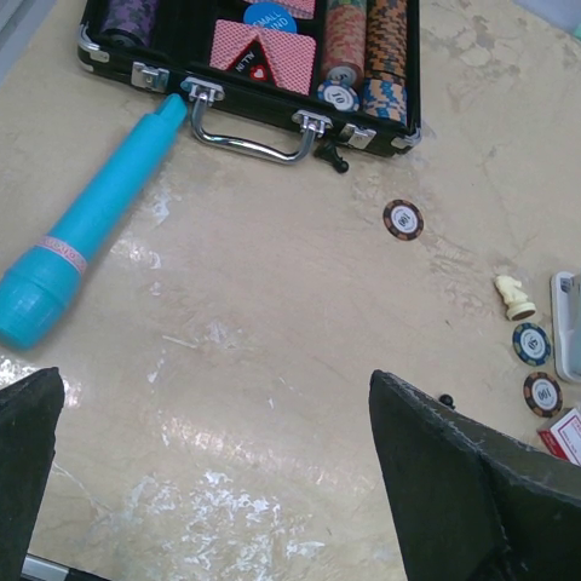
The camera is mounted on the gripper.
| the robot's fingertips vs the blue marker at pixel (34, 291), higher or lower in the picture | lower |
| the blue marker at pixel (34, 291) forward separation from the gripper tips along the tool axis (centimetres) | 13.7 |
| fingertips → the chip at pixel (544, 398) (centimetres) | 41.2 |
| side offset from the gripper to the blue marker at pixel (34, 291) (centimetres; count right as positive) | -12.2 |
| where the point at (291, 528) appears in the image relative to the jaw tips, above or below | below |
